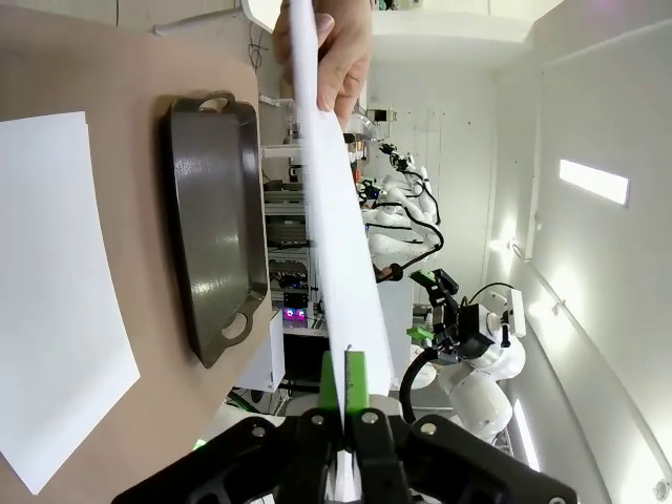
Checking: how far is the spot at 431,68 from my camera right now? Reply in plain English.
Roughly 4.74 metres.
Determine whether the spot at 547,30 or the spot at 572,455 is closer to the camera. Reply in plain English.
It's the spot at 572,455.
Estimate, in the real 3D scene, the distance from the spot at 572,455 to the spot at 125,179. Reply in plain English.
Somewhere around 3.28 metres.
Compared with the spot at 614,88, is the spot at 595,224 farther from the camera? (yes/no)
yes
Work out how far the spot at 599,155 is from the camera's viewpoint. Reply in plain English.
That's 2.35 metres.
